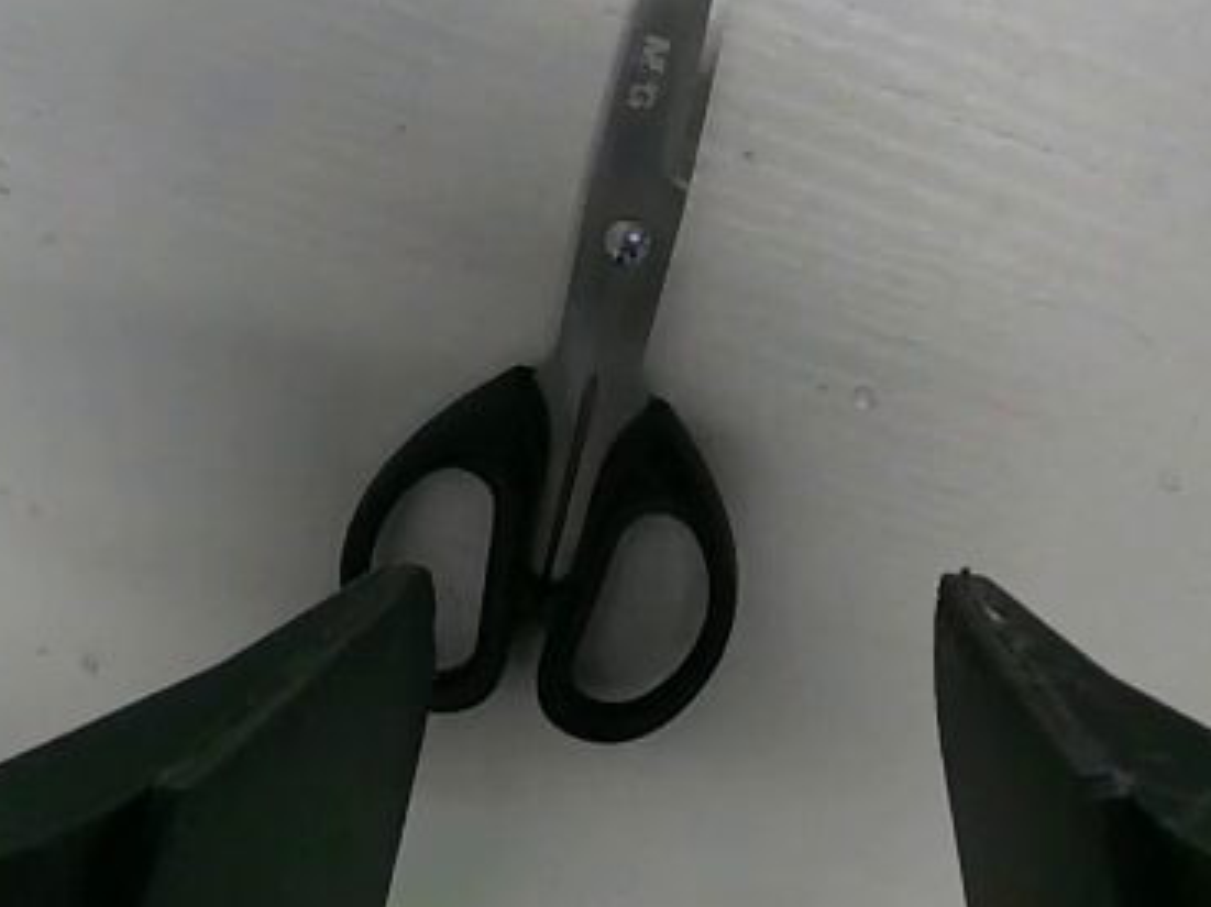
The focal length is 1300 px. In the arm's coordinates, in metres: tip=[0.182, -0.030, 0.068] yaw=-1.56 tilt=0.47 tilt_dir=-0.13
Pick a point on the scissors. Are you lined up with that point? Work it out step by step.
Scissors: pixel (575, 450)
Spot straight below the gripper: (668, 407)
Error right in the picture ≈ -0.015 m
Error up in the picture ≈ -0.007 m
Picture right, in the arm's axes = (cos(yaw), sin(yaw)) = (cos(-1.56), sin(-1.56)) = (0.011, -1.000)
Picture up, in the arm's axes = (-sin(yaw), cos(yaw)) = (1.000, 0.011)
Move = error right * picture right + error up * picture up = -0.015 * (0.011, -1.000) + (-0.007) * (1.000, 0.011) = (-0.007, 0.015) m
New position = tip + move = (0.182, -0.030) + (-0.007, 0.015) = (0.175, -0.015) m
Distance to move = sqrt((-0.007)^2 + 0.015^2) = 0.017 m
Lined up (within 0.02 m)? 0.017 < 0.02, so yes
